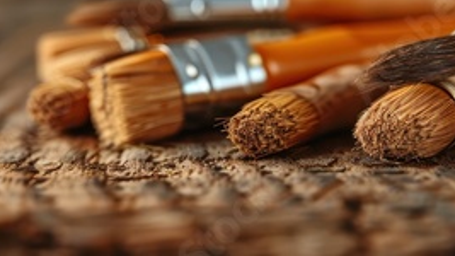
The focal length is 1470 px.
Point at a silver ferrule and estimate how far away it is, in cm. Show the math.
Pixel: (225, 2)
Opposite edges: (166, 4), (287, 0)
Size in the image = √((287 - 166)² + (4 - 0)²) = 121 px
Real size ≈ 3.5 cm
Distance = focal length · real size / size in the image = 1470 · 3.5 / 121 = 42.5 cm
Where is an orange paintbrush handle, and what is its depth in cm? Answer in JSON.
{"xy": [350, 45], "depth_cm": 37.1}
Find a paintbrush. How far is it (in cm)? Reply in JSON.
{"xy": [222, 77], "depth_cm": 35.1}
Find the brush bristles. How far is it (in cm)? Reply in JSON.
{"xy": [425, 62], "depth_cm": 32.1}
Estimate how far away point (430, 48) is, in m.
0.322
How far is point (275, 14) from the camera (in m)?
0.426
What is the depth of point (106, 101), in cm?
34.9
